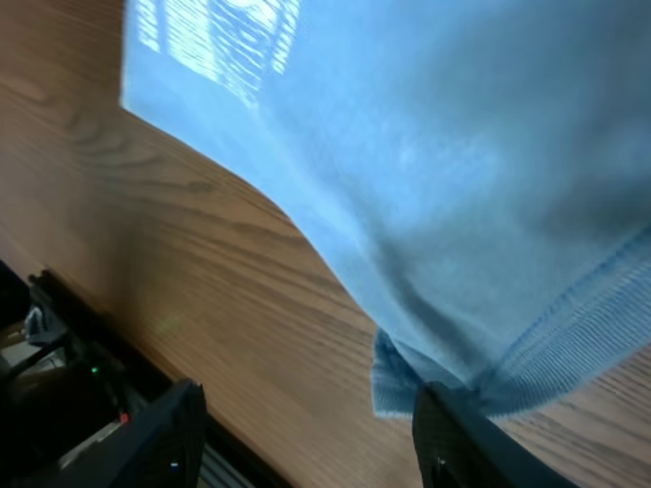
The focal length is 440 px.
In the actual world, the surface at (351,171) is how far from the surface at (145,22)?
Answer:
Just about 15.4 centimeters.
Checking: how far is the surface at (10,381) from my camera right now?
Answer:
I'd say 34.6 centimeters.
What's the depth of the surface at (145,22) in this frame?
Answer:
I'd say 23.7 centimeters.
How much further away from here is the surface at (262,370) than the surface at (351,171)?
Answer:
by 11.1 centimeters
How much distance separates the camera from the surface at (498,274)?
Answer:
Approximately 15.8 centimeters.
Give me the depth of the surface at (274,292).
Answer:
About 25.7 centimeters.
For this image, determine the depth of the surface at (558,220).
Answer:
That's 14.2 centimeters.
